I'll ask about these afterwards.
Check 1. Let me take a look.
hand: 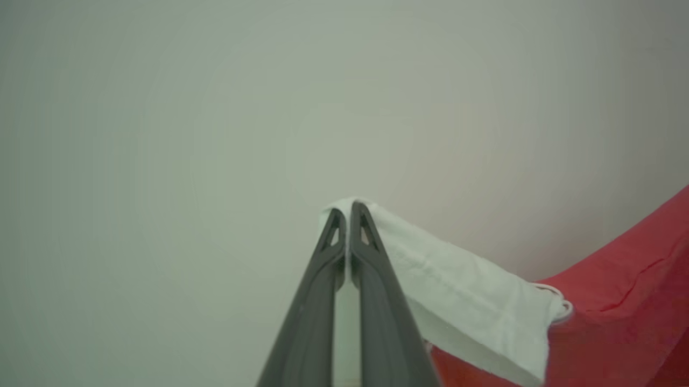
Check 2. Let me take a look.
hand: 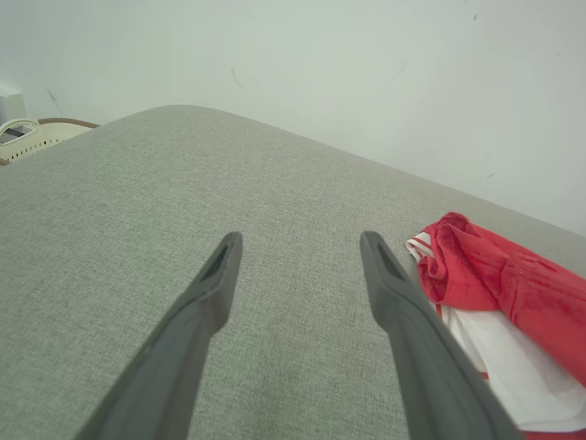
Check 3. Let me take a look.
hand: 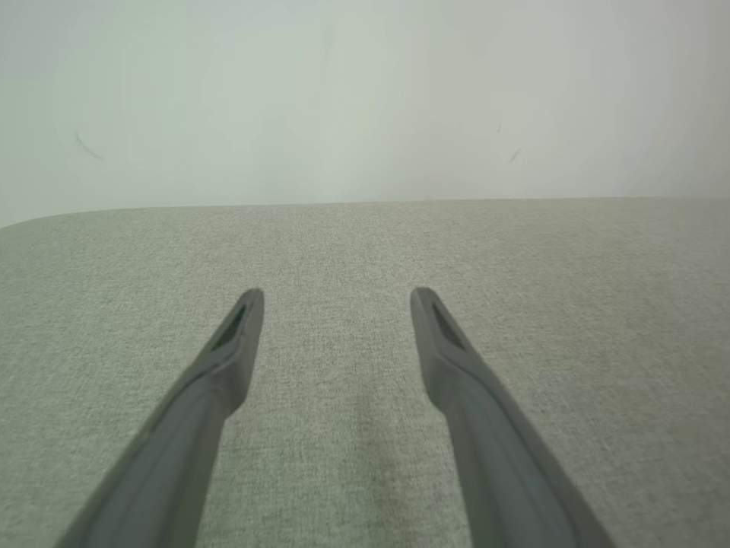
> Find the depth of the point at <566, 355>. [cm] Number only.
18.4
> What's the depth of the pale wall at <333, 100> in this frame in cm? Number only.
44.2
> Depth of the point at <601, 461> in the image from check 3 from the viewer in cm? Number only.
14.3
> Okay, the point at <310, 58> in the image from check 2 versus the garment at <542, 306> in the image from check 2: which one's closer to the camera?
garment at <542, 306> in the image from check 2
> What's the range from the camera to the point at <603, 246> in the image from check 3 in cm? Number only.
28.2
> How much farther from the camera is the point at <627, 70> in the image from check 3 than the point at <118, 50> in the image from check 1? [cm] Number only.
21.2
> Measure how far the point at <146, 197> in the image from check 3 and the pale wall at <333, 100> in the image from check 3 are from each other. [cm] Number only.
27.3
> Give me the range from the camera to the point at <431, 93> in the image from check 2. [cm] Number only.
54.3
